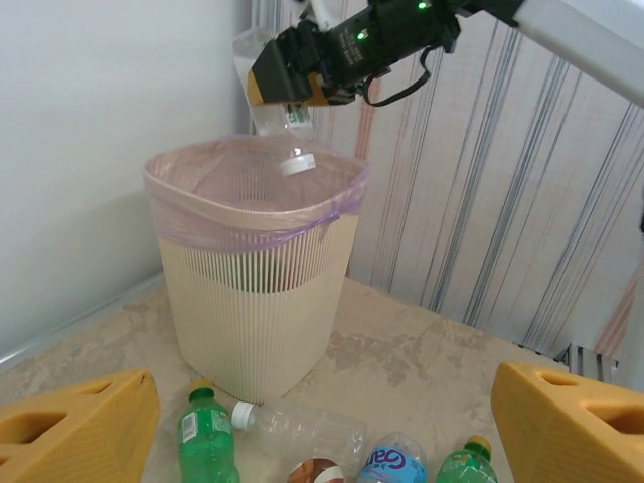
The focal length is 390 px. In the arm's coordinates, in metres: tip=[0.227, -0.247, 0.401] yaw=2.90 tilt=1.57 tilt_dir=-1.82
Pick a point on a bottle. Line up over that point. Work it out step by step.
Bottle: pixel (206, 450)
Where the gripper would land: below the picture
Error right in the picture ≈ -0.093 m
Error up in the picture ≈ 0.206 m
Picture right, in the arm's axes = (cos(yaw), sin(yaw)) = (cos(2.90), sin(2.90)) = (-0.971, 0.239)
Picture up, in the arm's axes = (-sin(yaw), cos(yaw)) = (-0.239, -0.971)
Move = error right · picture right + error up · picture up = -0.093 · (-0.971, 0.239) + 0.206 · (-0.239, -0.971) = (0.041, -0.222) m
Target = tip + move = (0.227, -0.247) + (0.041, -0.222) = (0.268, -0.469) m
Length of the move = √(0.041² + (-0.222)²) = 0.226 m
Lined up before moving (within 0.02 m)? 0.226 ≥ 0.02, so no
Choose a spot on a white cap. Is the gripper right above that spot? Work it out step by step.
White cap: pixel (243, 410)
Where the gripper would land: below the picture
Error right in the picture ≈ -0.064 m
Error up in the picture ≈ 0.268 m
Picture right, in the arm's axes = (cos(yaw), sin(yaw)) = (cos(2.90), sin(2.90)) = (-0.971, 0.239)
Picture up, in the arm's axes = (-sin(yaw), cos(yaw)) = (-0.239, -0.971)
Move = error right · picture right + error up · picture up = -0.064 · (-0.971, 0.239) + 0.268 · (-0.239, -0.971) = (-0.002, -0.276) m
Target = tip + move = (0.227, -0.247) + (-0.002, -0.276) = (0.225, -0.523) m
Length of the move = √((-0.002)² + (-0.276)²) = 0.276 m
Lined up (within 0.02 m)? 0.276 ≥ 0.02, so no
